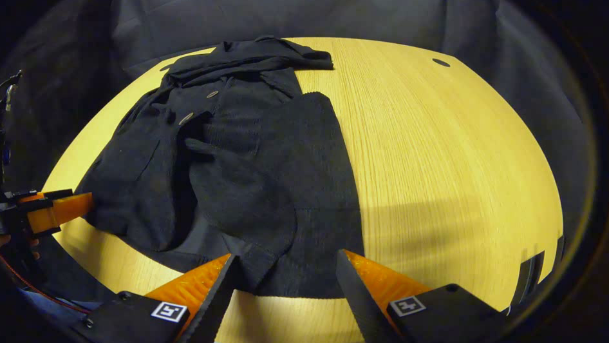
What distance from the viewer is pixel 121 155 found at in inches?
8.27

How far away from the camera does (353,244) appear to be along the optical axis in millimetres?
161

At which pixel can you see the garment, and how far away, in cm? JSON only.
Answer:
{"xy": [232, 172], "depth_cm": 18.7}

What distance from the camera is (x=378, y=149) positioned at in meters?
0.235

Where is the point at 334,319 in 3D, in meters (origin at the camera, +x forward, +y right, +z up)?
(0.123, 0.028, -0.126)

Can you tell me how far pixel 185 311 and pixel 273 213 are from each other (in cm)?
12.0

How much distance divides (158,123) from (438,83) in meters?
0.554

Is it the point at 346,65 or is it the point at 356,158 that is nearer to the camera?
the point at 356,158

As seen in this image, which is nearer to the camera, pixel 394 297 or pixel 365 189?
pixel 394 297

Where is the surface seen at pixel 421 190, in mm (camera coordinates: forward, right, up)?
(196, 123, -20)

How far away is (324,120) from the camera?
252 millimetres

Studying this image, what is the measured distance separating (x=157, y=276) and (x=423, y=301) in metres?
0.205

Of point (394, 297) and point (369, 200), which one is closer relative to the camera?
point (394, 297)

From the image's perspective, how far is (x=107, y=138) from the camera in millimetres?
265

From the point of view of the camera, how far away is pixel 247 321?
0.394ft

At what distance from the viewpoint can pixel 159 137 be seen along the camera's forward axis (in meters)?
0.237

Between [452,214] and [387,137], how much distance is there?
0.430ft

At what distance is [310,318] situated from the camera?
12.3cm
